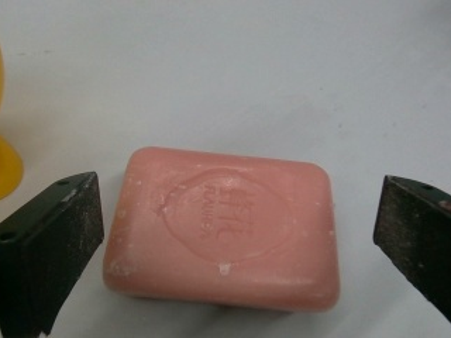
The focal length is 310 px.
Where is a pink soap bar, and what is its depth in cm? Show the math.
Location: (223, 238)
Opposite edges: (115, 219), (334, 239)
Span in the image = sqrt((334 - 115)^2 + (239 - 219)^2) = 220 px
Real span: about 7.2 cm
Depth = focal length * real span / span in the image = 310 * 7.2 / 220 = 10.1 cm
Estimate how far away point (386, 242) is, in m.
0.09
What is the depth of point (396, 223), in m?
0.08
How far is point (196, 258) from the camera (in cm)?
9.5
